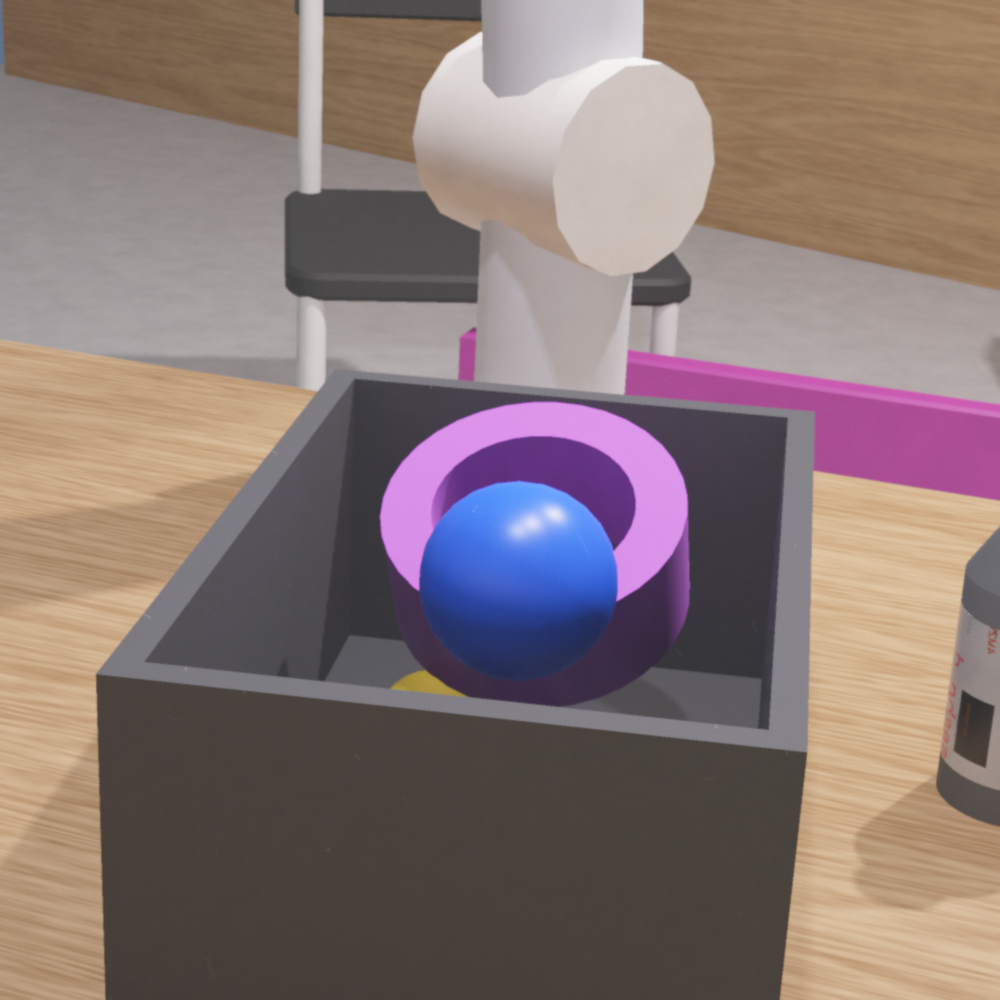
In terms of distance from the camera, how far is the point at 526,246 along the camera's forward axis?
0.998 meters

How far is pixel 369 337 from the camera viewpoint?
3525mm

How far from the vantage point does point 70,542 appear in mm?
972

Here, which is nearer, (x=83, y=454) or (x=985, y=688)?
(x=985, y=688)

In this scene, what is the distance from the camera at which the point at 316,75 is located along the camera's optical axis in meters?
2.430

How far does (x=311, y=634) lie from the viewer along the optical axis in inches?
31.64

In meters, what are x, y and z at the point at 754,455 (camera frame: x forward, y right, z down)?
(0.825, 0.104, -0.018)

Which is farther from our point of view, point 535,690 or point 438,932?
point 535,690

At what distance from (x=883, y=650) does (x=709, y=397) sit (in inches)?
47.67

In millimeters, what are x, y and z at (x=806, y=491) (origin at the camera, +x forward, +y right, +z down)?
(738, 112, -3)

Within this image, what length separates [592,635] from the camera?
664 mm

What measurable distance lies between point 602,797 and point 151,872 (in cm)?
13.7

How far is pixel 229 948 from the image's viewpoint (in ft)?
1.964

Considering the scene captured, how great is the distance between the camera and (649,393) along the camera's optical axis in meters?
2.118

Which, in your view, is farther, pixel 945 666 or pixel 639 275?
pixel 639 275

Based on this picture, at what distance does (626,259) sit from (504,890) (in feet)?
1.562

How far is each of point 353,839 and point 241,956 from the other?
0.180 feet
